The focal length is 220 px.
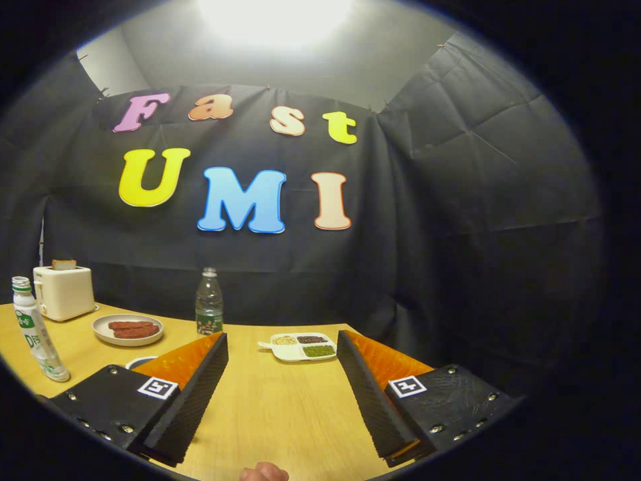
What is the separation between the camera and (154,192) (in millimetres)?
636

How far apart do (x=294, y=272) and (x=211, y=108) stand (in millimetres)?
910

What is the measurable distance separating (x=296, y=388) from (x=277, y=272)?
1.765ft

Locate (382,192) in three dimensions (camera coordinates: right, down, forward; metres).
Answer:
(0.282, -0.242, 0.931)

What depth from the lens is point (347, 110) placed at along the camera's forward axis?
97.8 cm

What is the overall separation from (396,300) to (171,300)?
3.004ft

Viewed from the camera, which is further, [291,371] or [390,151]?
[390,151]

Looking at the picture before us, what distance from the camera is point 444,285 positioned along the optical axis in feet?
2.379

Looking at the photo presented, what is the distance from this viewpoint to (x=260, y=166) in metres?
0.793

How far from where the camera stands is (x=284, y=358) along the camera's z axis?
1.204 feet

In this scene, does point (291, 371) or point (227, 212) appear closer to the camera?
point (291, 371)

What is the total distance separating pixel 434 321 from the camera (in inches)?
28.48

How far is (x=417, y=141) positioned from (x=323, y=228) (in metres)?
0.651

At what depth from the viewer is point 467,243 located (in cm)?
66.1

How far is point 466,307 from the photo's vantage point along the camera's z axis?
24.51 inches

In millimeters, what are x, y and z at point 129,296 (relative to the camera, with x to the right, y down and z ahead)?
(-708, 241, 562)

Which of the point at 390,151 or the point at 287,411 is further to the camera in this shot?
the point at 390,151

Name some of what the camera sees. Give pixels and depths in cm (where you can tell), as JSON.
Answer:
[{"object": "round plate", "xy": [110, 335]}, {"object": "white divided dish", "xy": [275, 344], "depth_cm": 43.1}, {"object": "clear water bottle", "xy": [209, 302]}, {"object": "juice bottle", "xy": [37, 331]}, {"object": "cup", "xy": [139, 361]}, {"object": "cream toaster", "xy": [63, 292]}]
